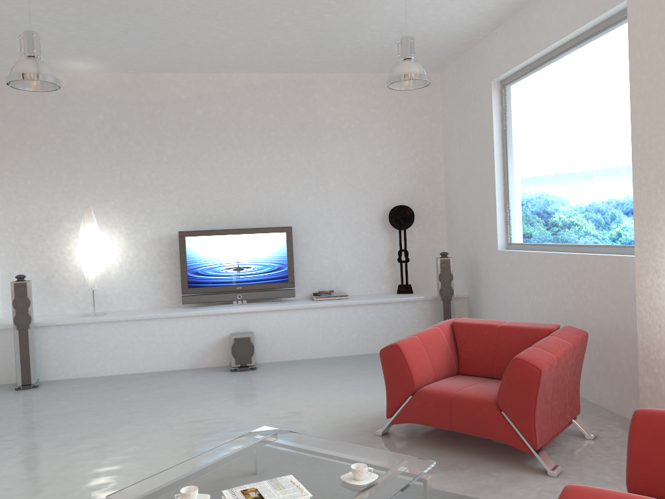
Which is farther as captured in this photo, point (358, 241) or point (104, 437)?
point (358, 241)

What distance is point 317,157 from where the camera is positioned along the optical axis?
7350 millimetres

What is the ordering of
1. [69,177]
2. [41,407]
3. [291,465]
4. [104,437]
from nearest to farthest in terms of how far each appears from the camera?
1. [291,465]
2. [104,437]
3. [41,407]
4. [69,177]

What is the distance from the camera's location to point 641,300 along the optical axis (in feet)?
12.3

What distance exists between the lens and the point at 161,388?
5.72 meters

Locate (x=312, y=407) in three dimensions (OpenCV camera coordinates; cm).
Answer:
(-17, 134, 486)

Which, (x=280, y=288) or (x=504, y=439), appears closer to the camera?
(x=504, y=439)

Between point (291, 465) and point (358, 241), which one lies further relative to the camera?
point (358, 241)

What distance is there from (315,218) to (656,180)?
14.4 ft

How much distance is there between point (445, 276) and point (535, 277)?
1.37 m

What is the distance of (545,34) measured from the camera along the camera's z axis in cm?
507

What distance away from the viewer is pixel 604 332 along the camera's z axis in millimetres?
4458

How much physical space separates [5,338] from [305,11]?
15.2 ft

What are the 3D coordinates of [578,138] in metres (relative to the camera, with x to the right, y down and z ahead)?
(2.09, -0.94, 4.88)

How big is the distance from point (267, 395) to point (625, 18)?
4236 millimetres

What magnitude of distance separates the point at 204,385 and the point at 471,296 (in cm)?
329

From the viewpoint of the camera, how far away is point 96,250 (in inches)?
259

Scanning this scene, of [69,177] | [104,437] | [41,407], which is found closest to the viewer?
[104,437]

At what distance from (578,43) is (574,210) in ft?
4.54

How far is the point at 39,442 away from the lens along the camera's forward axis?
170 inches

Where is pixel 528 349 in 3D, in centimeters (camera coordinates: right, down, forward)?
(121, 62, 355)

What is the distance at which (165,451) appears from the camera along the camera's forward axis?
13.2ft

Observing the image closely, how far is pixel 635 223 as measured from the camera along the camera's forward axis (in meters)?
3.77
